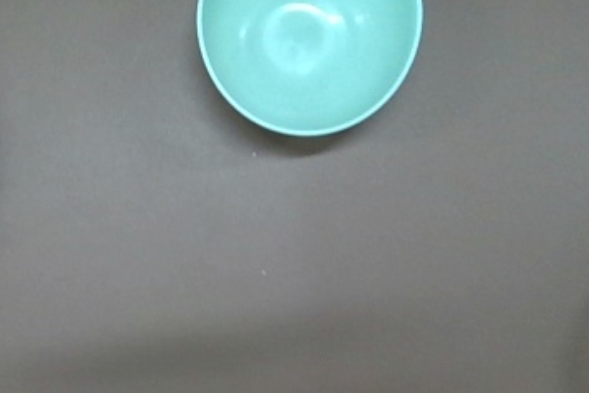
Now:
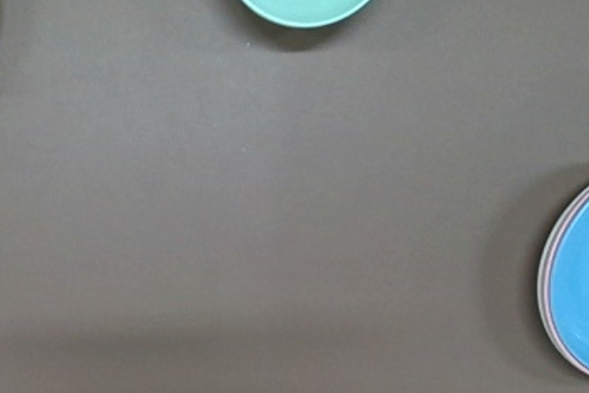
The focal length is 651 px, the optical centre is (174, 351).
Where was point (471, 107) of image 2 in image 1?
[524, 190]
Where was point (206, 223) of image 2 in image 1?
[232, 360]
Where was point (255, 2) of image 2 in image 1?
[256, 112]
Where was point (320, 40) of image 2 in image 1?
[338, 141]
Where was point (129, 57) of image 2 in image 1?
[119, 188]
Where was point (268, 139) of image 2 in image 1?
[291, 257]
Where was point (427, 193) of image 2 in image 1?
[487, 293]
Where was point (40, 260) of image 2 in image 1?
out of view
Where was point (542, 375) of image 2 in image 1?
out of view
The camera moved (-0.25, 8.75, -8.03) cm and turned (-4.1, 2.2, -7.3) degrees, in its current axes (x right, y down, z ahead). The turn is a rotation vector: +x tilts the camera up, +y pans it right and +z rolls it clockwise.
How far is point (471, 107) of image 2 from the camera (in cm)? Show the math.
Match in image 1: (524, 190)
Lens distortion: small
Without the rotation = (524, 190) rotated by (4.1, -2.2, 7.3) degrees = (519, 188)
Shift in y = 188 - 107 = 81 px
Pixels from centre = 188 - 351 = -163 px
Depth = (focal length * move down - pixels from centre * move ahead) / shift = (651 * 8.75 - (-163) * (-8.03)) / 81 = (5696.25 - 1308.89) / 81 = 4387.36 / 81 = 54.2 cm
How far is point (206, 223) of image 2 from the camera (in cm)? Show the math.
Match in image 1: (232, 360)
Lens distortion: small
Without the rotation = (232, 360) rotated by (4.1, -2.2, 7.3) degrees = (208, 319)
Shift in y = 319 - 223 = 96 px
Pixels from centre = 319 - 351 = -32 px
Depth = (focal length * move down - pixels from centre * move ahead) / shift = (651 * 8.75 - (-32) * (-8.03)) / 96 = (5696.25 - 256.96) / 96 = 5439.29 / 96 = 56.7 cm
